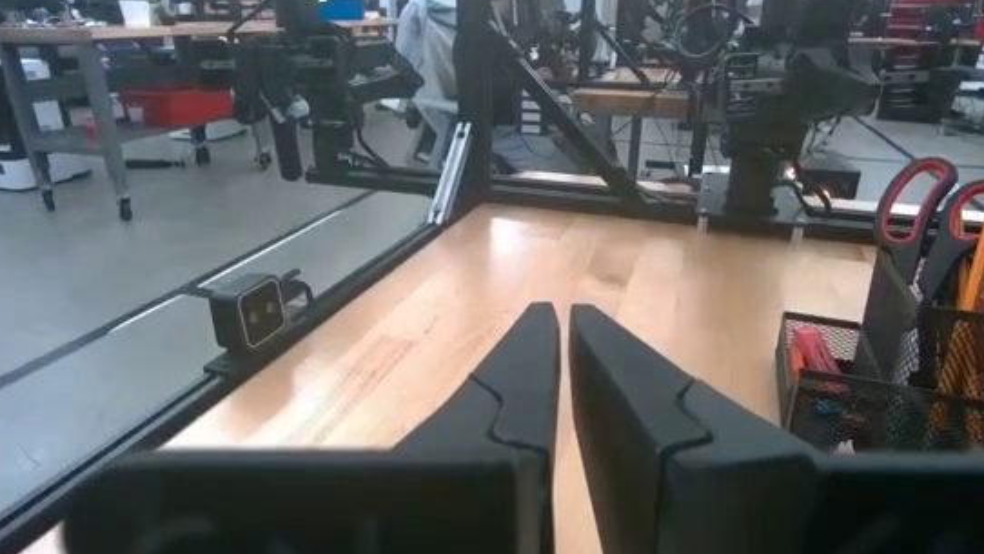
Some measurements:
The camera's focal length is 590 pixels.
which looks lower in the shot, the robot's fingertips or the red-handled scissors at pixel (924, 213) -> the robot's fingertips
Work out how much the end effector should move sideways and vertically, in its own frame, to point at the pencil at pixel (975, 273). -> right by 27.0 centimetres, down by 8.2 centimetres
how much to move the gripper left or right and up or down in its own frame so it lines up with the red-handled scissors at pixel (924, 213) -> right by 26.0 centimetres, down by 5.8 centimetres
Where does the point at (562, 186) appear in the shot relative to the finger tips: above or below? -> above
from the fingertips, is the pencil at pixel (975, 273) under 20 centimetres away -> nope
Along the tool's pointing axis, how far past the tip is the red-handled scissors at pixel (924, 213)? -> about 26.7 centimetres
